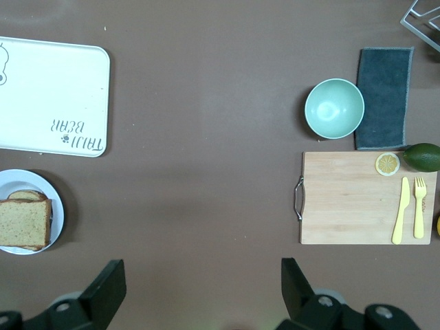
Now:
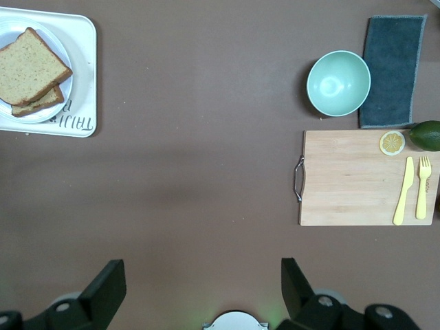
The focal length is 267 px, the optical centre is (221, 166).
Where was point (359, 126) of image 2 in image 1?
[355, 148]
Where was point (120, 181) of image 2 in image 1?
[127, 199]
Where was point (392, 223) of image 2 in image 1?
[391, 242]
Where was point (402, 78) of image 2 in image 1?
[394, 104]
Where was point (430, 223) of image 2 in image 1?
[428, 242]
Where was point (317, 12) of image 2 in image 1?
[313, 44]
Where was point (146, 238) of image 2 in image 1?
[150, 256]
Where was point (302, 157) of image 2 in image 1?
[301, 177]
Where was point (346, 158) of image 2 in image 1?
[344, 178]
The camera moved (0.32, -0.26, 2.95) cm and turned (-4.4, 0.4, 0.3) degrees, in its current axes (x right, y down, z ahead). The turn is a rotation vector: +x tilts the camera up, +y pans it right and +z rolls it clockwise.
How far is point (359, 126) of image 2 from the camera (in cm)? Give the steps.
Same point in image 1: (355, 148)
Lens distortion: small
With the camera's turn undone = (355, 148) rotated by (4.4, -0.4, -0.3) degrees = (354, 127)
Parallax in x = 354 − 359 = -5 px, too small to triangulate
Depth by eye ≈ 62.2 cm
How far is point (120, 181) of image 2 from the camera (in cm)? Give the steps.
Same point in image 1: (127, 199)
Lens distortion: small
With the camera's turn undone = (127, 199) rotated by (4.4, -0.4, -0.3) degrees = (126, 179)
Parallax in x = 126 − 120 = 6 px, too small to triangulate
Depth by eye ≈ 65.2 cm
